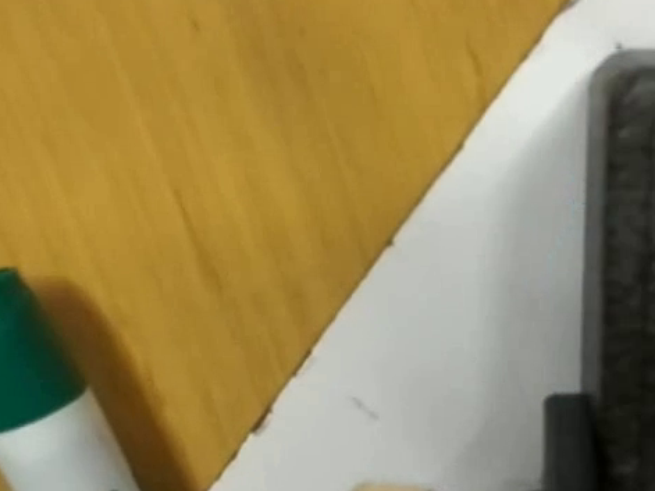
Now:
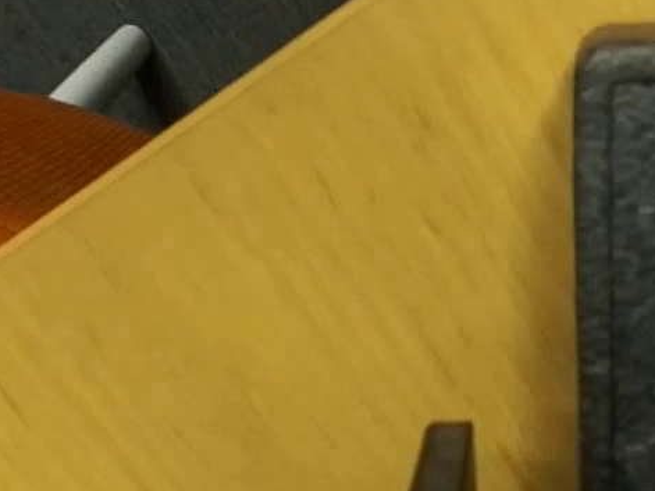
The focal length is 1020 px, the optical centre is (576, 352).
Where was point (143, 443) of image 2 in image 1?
out of view
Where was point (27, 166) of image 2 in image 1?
out of view
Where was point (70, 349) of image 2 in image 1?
out of view
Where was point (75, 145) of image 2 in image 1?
out of view
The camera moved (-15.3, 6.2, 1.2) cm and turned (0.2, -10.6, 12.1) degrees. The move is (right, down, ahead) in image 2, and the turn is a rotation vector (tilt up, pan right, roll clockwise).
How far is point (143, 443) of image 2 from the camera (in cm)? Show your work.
Same point in image 1: out of view, so can't triangulate
Depth by eye ≈ 23.5 cm
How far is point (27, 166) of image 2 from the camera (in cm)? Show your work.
Same point in image 1: out of view, so can't triangulate
Depth by eye ≈ 43.6 cm
